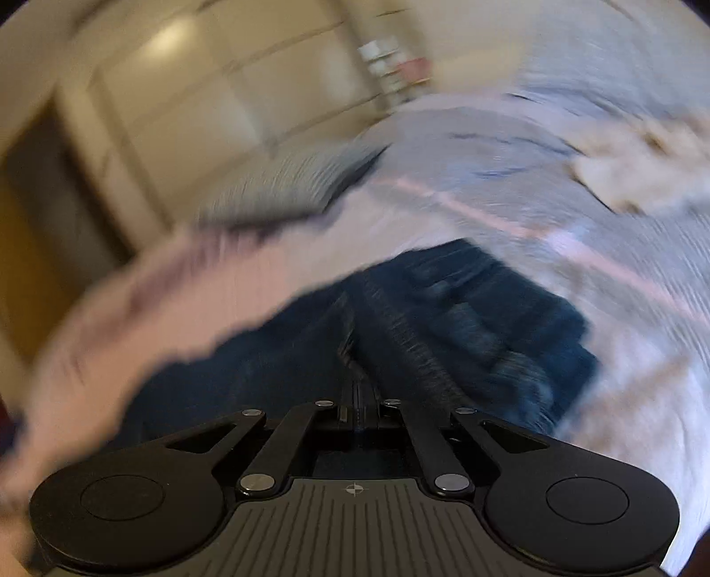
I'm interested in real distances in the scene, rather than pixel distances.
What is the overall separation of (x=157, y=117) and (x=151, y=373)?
2.144 meters

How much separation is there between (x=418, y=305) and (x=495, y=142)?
50.0 centimetres

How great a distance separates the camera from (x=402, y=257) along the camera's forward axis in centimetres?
28.7

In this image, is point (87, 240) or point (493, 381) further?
point (87, 240)

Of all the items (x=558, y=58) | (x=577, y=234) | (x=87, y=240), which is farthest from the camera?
(x=87, y=240)

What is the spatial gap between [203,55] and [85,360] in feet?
6.635

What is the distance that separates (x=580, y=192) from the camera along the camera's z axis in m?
0.314

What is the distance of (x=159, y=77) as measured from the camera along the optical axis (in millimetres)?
1502

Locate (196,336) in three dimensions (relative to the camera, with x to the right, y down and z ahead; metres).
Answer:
(-0.262, 0.046, 0.503)

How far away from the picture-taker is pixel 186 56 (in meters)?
1.499

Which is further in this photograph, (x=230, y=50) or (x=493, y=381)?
(x=230, y=50)

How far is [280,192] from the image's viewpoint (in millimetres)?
623

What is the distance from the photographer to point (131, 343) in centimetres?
61.5

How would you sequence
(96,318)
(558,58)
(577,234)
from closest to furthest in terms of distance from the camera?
(577,234), (558,58), (96,318)

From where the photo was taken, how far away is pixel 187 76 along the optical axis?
156.5cm

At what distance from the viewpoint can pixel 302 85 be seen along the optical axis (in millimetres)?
1815

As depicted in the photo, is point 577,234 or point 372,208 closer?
point 577,234

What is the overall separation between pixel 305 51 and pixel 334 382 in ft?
7.652

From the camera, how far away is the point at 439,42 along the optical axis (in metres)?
1.161

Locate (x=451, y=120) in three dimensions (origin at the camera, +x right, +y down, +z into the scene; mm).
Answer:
(233, -461, 697)

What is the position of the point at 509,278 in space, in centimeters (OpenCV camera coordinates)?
(9.8, -1.9, 19.6)

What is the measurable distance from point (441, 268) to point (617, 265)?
0.498ft

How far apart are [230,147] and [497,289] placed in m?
2.157
